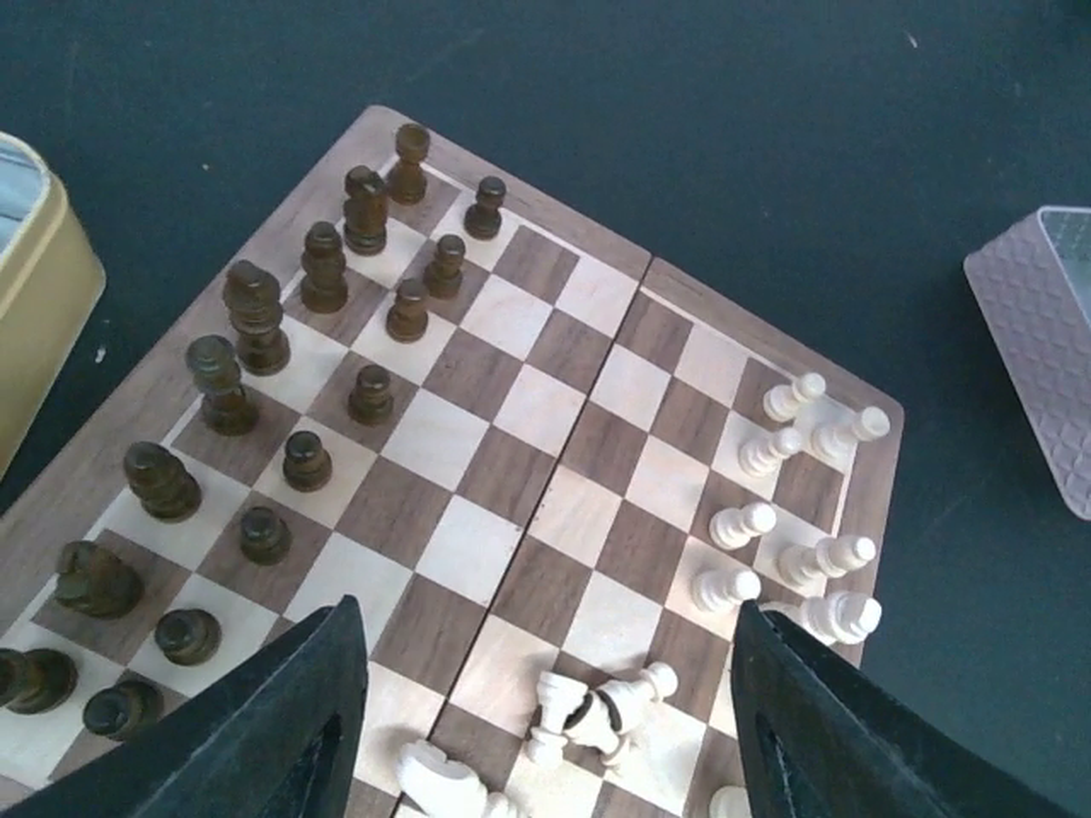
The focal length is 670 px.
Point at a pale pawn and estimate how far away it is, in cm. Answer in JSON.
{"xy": [762, 452], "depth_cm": 27.0}
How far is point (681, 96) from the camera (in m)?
0.395
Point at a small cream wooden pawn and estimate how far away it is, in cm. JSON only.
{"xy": [786, 399], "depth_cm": 28.4}
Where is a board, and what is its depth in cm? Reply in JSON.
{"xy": [495, 524], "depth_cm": 23.8}
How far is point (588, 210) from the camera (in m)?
0.340
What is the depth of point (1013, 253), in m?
0.381
